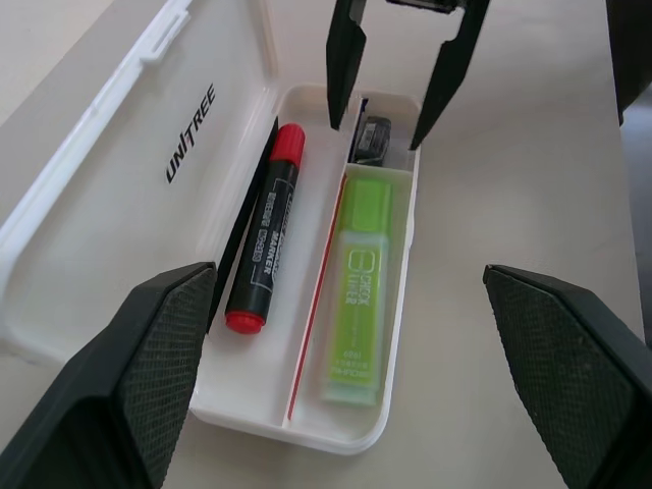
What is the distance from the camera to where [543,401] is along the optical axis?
0.075m

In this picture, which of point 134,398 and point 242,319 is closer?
point 134,398

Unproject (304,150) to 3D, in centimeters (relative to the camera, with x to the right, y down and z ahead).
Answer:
(-1.4, -6.2, 26.0)

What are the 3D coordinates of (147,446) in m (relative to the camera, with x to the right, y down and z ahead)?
(-0.028, 0.032, 0.063)

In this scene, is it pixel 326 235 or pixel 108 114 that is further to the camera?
pixel 326 235

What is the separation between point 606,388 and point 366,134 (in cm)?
20.4

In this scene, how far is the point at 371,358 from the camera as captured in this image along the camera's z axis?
0.180m

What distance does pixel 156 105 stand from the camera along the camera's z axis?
157 mm

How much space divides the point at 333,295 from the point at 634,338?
5.73 inches

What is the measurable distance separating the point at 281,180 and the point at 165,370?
161 mm

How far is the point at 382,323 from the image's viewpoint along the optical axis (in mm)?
189

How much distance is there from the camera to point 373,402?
0.173 meters

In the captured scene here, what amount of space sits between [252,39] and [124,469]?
24.0 centimetres

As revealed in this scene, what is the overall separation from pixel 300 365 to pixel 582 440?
0.464ft

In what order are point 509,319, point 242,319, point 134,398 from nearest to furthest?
point 134,398, point 509,319, point 242,319

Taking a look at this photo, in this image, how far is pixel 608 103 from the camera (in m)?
0.294

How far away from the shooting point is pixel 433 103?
0.611 ft

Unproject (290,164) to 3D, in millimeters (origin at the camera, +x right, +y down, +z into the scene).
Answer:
(-20, -46, 228)

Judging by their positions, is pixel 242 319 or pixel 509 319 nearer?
pixel 509 319

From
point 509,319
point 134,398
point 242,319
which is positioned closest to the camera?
point 134,398

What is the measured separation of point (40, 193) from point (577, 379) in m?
0.132

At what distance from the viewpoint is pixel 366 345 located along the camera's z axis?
183mm

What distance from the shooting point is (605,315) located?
0.224 feet
